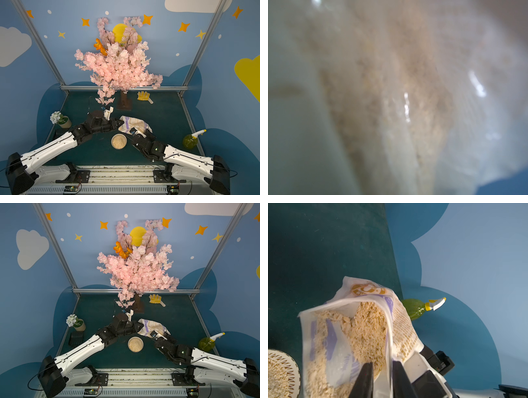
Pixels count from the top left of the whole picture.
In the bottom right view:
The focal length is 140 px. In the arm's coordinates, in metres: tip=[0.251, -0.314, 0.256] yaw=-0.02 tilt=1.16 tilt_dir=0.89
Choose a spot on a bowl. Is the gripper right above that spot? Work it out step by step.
Bowl: at (275, 353)
Going straight down, the gripper lands at: (278, 351)
Error right in the picture: about -0.002 m
Error up in the picture: about -0.003 m
Picture right, in the arm's axes = (cos(yaw), sin(yaw)) = (cos(-0.02), sin(-0.02)) = (1.000, -0.020)
Picture up, in the arm's axes = (-sin(yaw), cos(yaw)) = (0.020, 1.000)
Move = error right * picture right + error up * picture up = -0.002 * (1.000, -0.020) + (-0.003) * (0.020, 1.000) = (-0.002, -0.003) m
Target = tip + move = (0.251, -0.314) + (-0.002, -0.003) = (0.249, -0.317) m
Length of the move = sqrt((-0.002)^2 + (-0.003)^2) = 0.004 m
Lined up (within 0.02 m)? 0.004 < 0.02, so yes
